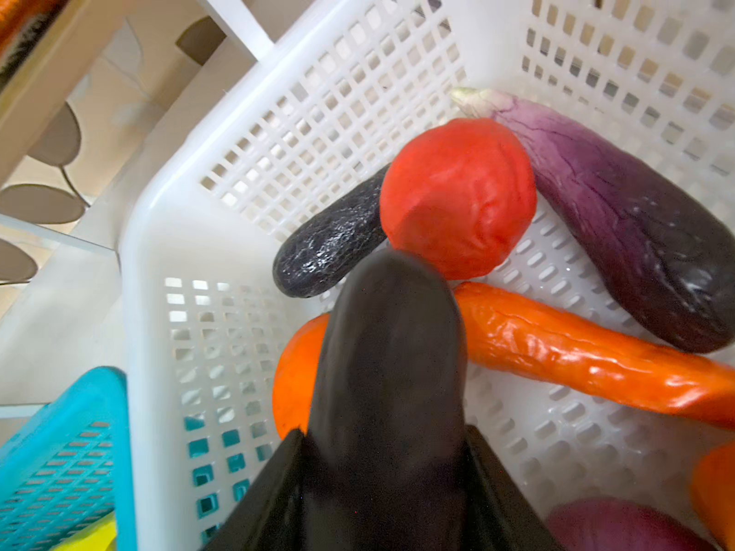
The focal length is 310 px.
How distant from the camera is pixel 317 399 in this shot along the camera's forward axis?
7.8 centimetres

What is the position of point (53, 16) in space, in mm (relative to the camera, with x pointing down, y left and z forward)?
(-102, 132, 135)

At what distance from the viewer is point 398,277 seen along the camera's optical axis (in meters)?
0.081

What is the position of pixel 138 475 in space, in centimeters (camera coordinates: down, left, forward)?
(7.0, 8.6, 12.3)

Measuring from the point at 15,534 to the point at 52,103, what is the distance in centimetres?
25.8

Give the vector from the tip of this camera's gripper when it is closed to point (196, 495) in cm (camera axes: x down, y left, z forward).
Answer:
(3.0, 6.8, 2.7)

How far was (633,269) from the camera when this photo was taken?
0.118m

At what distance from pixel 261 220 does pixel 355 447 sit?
0.562 feet

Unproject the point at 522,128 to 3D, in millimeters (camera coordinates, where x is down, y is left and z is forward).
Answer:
(-69, -77, 148)

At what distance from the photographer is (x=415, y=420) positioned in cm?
6.9

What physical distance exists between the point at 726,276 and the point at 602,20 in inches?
4.16

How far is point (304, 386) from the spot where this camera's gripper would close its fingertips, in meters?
0.050

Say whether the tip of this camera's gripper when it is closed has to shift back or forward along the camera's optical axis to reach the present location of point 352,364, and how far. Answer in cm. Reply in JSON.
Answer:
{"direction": "back", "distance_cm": 2.2}

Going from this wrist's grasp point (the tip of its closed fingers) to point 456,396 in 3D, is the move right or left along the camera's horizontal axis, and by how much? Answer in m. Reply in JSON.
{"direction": "right", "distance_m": 0.018}

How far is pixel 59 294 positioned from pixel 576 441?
60.6 cm

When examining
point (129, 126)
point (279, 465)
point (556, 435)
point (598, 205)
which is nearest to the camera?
point (279, 465)

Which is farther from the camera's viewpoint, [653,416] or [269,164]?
[269,164]

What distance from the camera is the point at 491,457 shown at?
78mm

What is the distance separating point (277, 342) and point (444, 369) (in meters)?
0.144

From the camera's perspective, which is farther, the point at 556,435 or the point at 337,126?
the point at 337,126

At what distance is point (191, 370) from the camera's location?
14.9cm

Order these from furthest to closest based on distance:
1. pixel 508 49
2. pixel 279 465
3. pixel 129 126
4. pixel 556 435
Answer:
pixel 129 126
pixel 508 49
pixel 556 435
pixel 279 465

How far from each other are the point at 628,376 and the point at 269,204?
0.203m

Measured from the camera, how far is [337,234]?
19.1 centimetres

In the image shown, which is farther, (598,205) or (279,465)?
(598,205)

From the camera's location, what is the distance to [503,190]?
0.400ft

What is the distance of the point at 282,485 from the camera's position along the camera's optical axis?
0.072 meters
